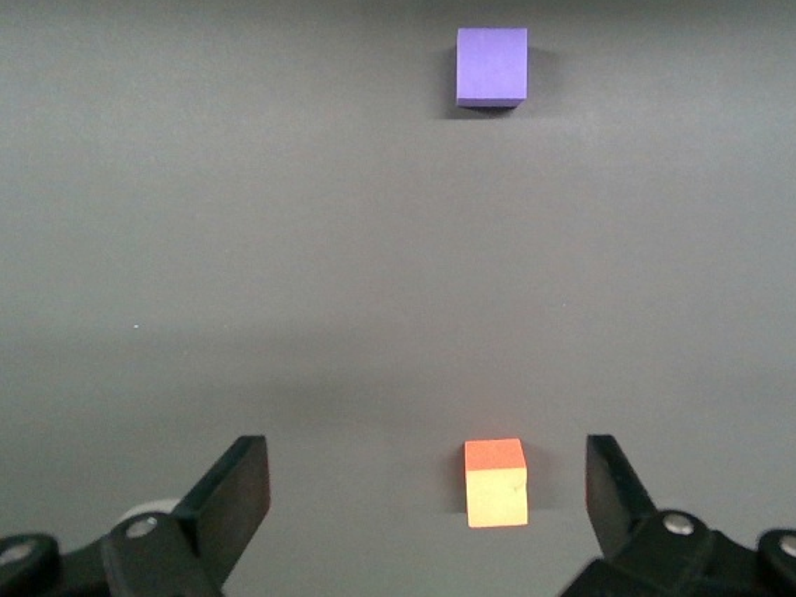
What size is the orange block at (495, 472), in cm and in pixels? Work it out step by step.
Actual size ≈ 8.3 cm
Opposite edges: (494, 441), (498, 526)
Apparent size = √((498 - 494)² + (526 - 441)²) = 85 px
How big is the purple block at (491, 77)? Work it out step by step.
Actual size ≈ 6.7 cm
Opposite edges: (491, 28), (491, 107)
Apparent size = 107 - 28 = 79 px
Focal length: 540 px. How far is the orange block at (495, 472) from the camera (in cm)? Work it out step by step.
Depth = focal length · actual size / apparent size = 540 · 8.3 / 85 = 52.7 cm
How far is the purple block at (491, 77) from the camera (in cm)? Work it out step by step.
Depth = focal length · actual size / apparent size = 540 · 6.7 / 79 = 45.8 cm
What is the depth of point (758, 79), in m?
0.54
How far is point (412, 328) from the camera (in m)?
0.57
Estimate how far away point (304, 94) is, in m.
0.54
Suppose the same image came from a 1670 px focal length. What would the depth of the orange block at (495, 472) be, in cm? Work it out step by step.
Depth = focal length · actual size / apparent size = 1670 · 8.3 / 85 = 163.1 cm
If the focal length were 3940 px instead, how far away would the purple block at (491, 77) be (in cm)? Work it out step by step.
Depth = focal length · actual size / apparent size = 3940 · 6.7 / 79 = 334.2 cm
